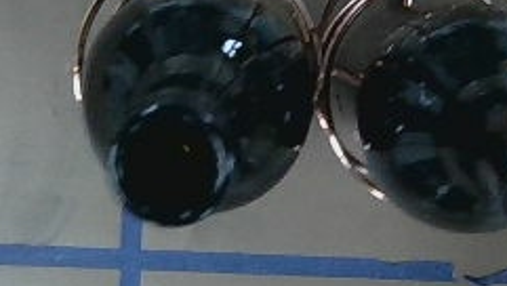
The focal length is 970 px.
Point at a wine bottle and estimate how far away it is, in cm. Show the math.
Pixel: (228, 51)
Edges: (92, 132), (313, 52)
Size in the image = √((313 − 92)² + (132 − 52)²) = 235 px
True size ≈ 7.0 cm
Depth = focal length × true size / size in the image = 970 × 7.0 / 235 = 28.9 cm
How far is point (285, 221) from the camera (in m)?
0.461
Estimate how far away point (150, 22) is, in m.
0.288
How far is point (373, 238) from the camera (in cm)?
46.4
